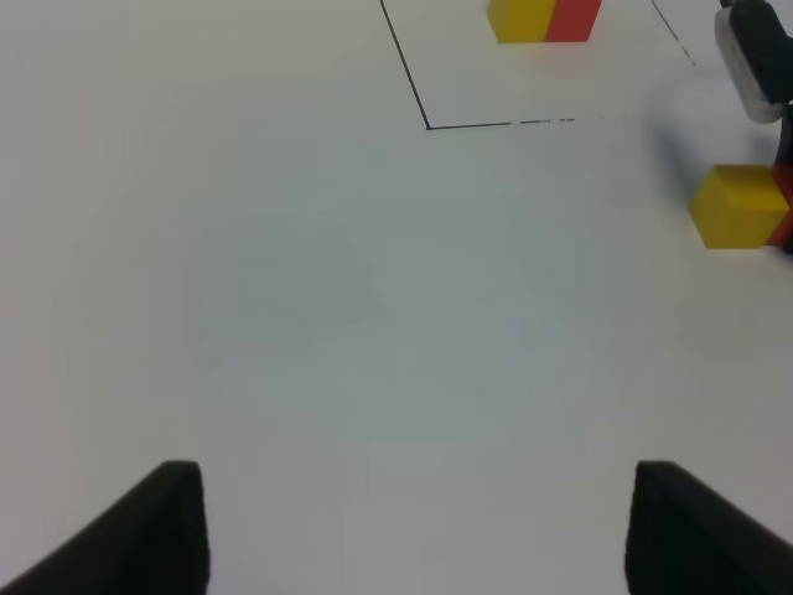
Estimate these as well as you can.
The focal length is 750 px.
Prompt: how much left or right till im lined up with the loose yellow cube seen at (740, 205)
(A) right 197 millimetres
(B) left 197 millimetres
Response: (A)

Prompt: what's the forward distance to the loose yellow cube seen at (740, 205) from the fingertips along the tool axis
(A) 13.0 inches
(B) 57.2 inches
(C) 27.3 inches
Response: (A)

